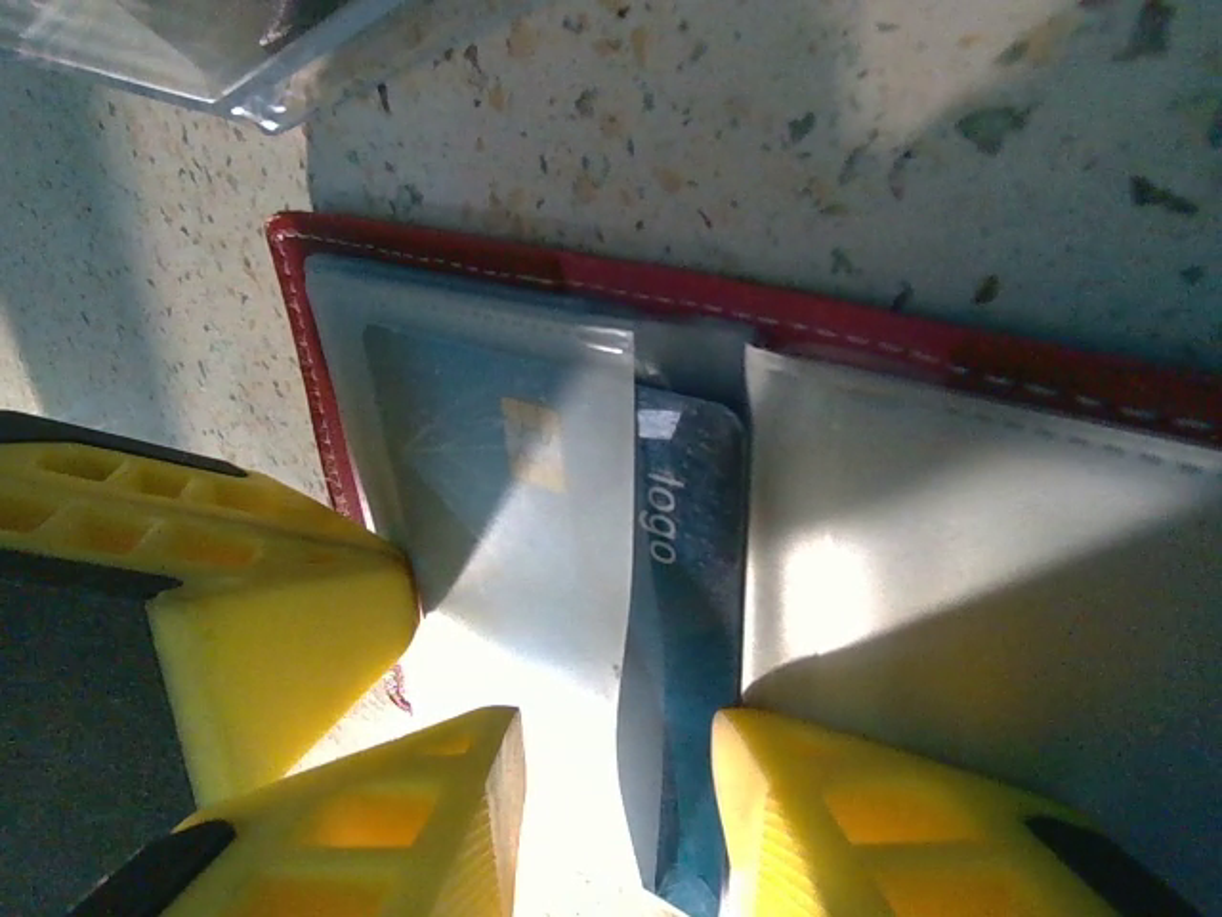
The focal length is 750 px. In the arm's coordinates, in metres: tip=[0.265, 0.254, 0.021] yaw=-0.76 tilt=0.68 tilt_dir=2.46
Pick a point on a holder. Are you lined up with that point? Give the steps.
Holder: at (917, 335)
Where the gripper would land, going straight down: (646, 722)
Offset right in the image ≈ 0.023 m
Offset up in the image ≈ 0.055 m
Image right, in the arm's axes = (cos(yaw), sin(yaw)) = (cos(-0.76), sin(-0.76)) = (0.725, -0.689)
Image up, in the arm's axes = (-sin(yaw), cos(yaw)) = (0.689, 0.725)
Move = offset right × image right + offset up × image up = 0.023 × (0.725, -0.689) + 0.055 × (0.689, 0.725) = (0.055, 0.024) m
Goal = tip + move = (0.265, 0.254) + (0.055, 0.024) = (0.320, 0.278) m
Distance to move = √(0.055² + 0.024²) = 0.060 m
Lined up (within 0.02 m)? 0.060 ≥ 0.02, so no
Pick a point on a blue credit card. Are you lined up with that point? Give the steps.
Blue credit card: at (684, 572)
Where the gripper would land, going straight down: (646, 722)
Offset right in the image ≈ 0.005 m
Offset up in the image ≈ 0.025 m
Image right, in the arm's axes = (cos(yaw), sin(yaw)) = (cos(-0.76), sin(-0.76)) = (0.725, -0.689)
Image up, in the arm's axes = (-sin(yaw), cos(yaw)) = (0.689, 0.725)
Move = offset right × image right + offset up × image up = 0.005 × (0.725, -0.689) + 0.025 × (0.689, 0.725) = (0.021, 0.015) m
Goal = tip + move = (0.265, 0.254) + (0.021, 0.015) = (0.286, 0.269) m
Distance to move = √(0.021² + 0.015²) = 0.026 m
Lined up (within 0.02 m)? 0.026 ≥ 0.02, so no
